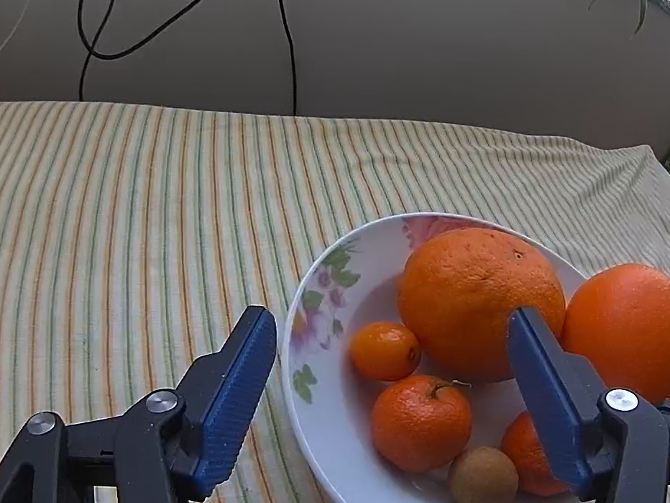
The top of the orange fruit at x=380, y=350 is 4 cm above the table.
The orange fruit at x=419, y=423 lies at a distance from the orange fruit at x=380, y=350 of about 3 cm.
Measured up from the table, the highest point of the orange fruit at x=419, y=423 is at 4 cm.
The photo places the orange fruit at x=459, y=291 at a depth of 16 cm.
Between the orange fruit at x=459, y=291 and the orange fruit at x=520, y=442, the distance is 7 cm.
